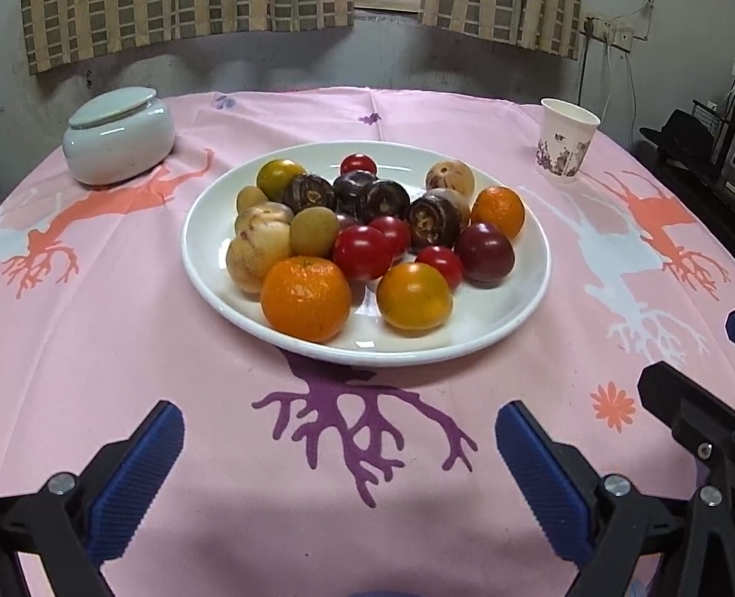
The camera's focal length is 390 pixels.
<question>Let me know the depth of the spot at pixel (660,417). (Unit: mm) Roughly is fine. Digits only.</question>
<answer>102</answer>
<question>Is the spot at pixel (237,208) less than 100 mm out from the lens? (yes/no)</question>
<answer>No.</answer>
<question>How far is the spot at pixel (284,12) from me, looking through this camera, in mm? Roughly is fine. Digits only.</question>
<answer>713</answer>
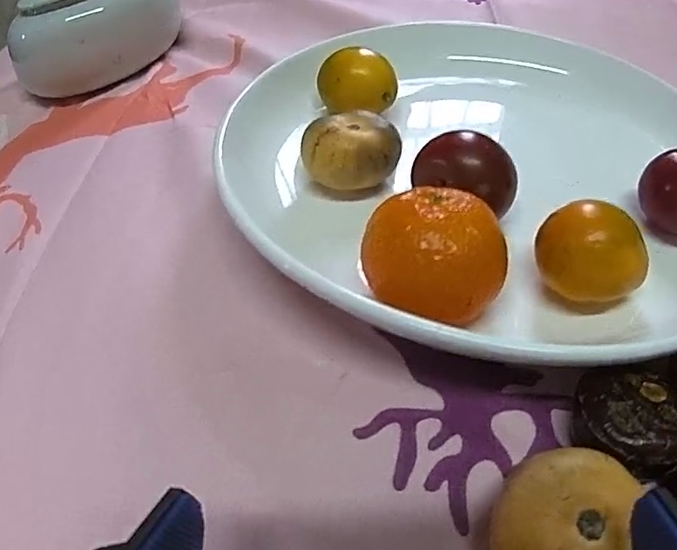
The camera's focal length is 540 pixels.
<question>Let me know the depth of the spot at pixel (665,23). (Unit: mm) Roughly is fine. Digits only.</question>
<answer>405</answer>
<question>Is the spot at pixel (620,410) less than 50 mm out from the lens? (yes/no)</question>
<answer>No.</answer>
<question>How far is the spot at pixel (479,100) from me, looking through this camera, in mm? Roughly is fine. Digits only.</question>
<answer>288</answer>
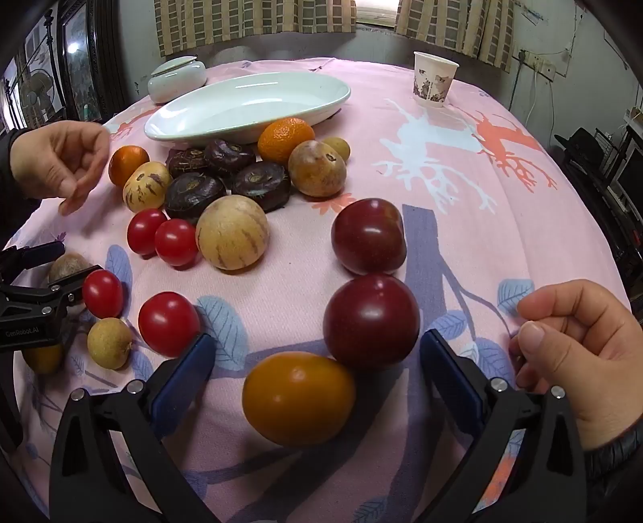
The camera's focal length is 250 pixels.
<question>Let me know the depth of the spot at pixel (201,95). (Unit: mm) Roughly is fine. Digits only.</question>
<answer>289</answer>
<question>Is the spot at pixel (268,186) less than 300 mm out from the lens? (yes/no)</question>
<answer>Yes.</answer>
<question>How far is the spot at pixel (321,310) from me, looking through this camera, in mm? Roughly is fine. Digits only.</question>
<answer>122</answer>
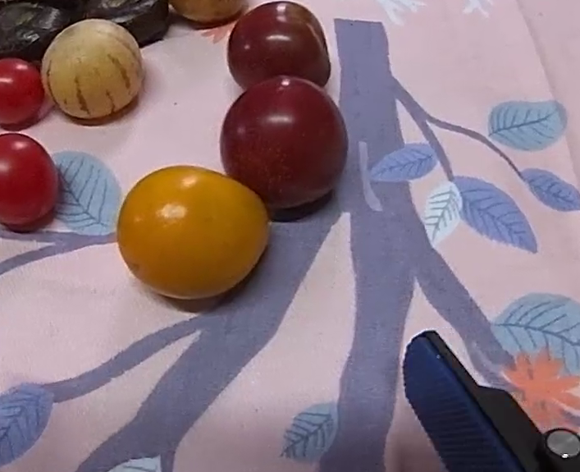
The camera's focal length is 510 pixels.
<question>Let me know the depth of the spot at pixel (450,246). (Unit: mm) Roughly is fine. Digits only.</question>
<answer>158</answer>
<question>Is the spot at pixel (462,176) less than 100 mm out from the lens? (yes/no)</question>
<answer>No.</answer>
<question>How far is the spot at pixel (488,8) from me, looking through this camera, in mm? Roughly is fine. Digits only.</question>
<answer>230</answer>
